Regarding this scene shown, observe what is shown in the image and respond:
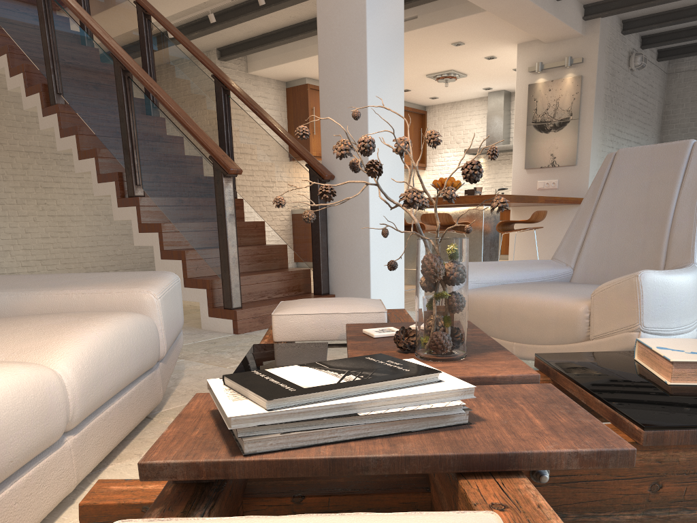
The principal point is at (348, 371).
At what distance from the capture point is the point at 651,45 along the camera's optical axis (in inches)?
313

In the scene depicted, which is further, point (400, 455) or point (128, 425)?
point (128, 425)

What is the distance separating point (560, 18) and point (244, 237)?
4393mm

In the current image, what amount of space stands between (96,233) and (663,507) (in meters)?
9.03

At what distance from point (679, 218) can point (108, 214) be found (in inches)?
326

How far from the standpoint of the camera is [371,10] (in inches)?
157

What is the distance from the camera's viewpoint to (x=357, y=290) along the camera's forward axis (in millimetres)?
4492

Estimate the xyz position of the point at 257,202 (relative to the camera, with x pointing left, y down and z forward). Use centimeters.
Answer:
(75, -140, 489)

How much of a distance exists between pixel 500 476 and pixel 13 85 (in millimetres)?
5932

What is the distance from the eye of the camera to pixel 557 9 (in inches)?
247

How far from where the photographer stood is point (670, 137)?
9428 mm

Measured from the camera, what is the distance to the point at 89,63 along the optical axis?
4.45 metres

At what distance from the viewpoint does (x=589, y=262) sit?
8.78 feet

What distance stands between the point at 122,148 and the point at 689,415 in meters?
4.32

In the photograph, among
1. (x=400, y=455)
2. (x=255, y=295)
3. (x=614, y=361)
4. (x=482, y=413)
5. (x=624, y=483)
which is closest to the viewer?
(x=400, y=455)

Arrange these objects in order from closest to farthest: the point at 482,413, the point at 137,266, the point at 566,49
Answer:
the point at 482,413, the point at 566,49, the point at 137,266

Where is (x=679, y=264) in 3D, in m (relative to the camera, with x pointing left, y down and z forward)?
(-1.30, -0.42, 2.33)

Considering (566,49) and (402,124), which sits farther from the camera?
(566,49)

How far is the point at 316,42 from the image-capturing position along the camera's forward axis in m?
7.66

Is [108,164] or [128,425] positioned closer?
[128,425]

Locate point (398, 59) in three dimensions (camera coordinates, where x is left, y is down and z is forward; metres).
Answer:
(-0.36, -2.26, 4.29)

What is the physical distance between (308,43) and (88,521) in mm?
8073

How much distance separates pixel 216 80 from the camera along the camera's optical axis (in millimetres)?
4848
